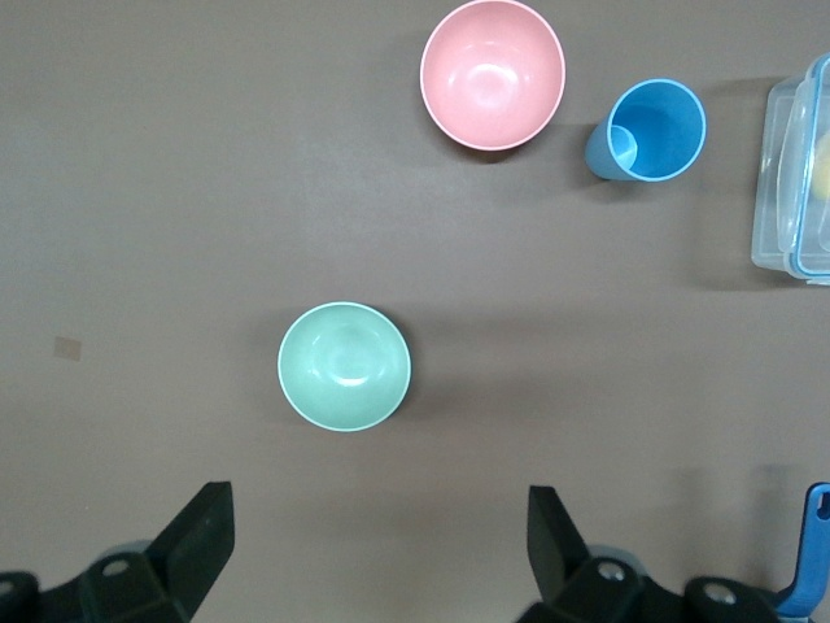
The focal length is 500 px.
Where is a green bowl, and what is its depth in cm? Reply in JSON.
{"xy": [344, 366], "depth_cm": 55.9}
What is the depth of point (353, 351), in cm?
55.6
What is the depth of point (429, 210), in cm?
53.9
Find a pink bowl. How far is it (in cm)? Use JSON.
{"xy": [494, 59], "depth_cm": 49.9}
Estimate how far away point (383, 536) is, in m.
0.594
